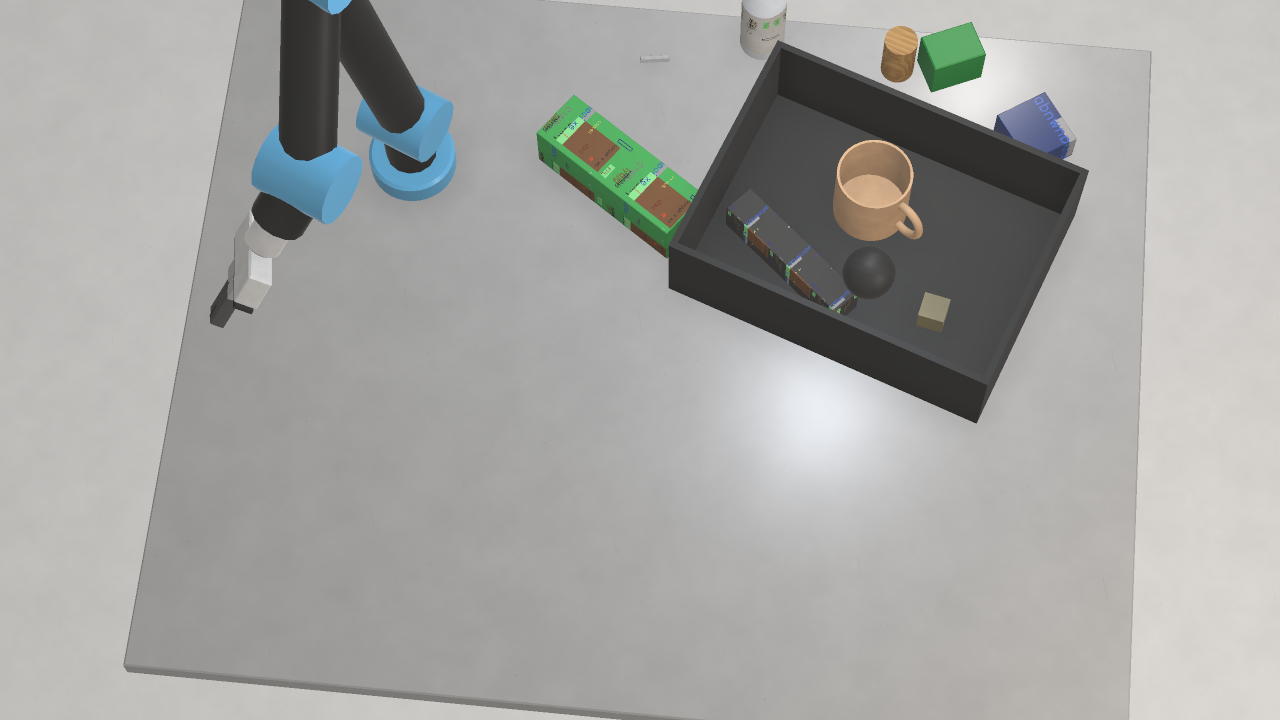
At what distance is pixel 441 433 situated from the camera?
3.184 metres

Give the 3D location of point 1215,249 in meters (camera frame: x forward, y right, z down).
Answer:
(3.985, 0.843, -0.162)

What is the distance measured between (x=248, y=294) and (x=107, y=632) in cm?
107.6

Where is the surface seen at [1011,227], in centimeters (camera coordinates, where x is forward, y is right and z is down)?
(327.5, 44.7, -15.9)

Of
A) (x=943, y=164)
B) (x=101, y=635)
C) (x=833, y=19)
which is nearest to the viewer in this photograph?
(x=943, y=164)

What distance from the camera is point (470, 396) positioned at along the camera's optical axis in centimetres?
320.1

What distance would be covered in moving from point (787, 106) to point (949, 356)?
0.381 meters

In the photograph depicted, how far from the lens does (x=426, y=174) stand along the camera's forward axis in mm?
3275

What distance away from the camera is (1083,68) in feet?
11.026

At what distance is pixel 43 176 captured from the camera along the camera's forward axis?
13.291 ft

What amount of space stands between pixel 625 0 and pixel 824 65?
97.8 cm

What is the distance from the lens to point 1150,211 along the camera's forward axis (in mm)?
4010

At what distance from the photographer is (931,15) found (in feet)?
13.585

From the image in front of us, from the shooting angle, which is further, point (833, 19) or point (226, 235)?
point (833, 19)

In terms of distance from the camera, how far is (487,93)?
335.6 cm

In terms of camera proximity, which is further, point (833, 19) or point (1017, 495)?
point (833, 19)

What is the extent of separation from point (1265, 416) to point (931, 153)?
0.863 meters
